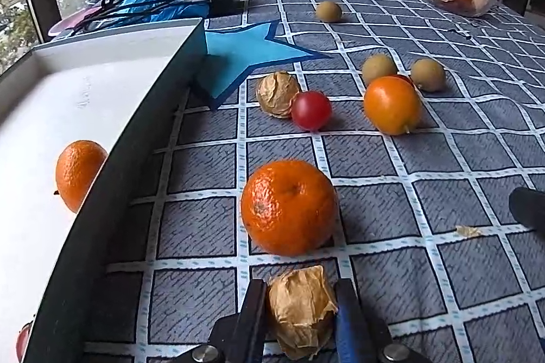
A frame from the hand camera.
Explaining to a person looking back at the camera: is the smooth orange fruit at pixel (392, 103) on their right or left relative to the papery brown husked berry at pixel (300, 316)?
left

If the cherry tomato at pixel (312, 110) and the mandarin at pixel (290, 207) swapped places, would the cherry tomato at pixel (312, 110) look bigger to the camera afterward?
yes

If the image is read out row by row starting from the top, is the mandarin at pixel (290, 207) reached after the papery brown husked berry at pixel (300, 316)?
no

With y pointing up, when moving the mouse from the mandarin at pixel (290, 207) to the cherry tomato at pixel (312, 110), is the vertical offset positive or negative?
positive

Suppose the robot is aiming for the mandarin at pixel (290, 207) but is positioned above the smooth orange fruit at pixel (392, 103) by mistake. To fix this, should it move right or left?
left

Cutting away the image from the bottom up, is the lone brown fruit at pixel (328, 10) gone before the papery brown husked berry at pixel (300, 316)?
no

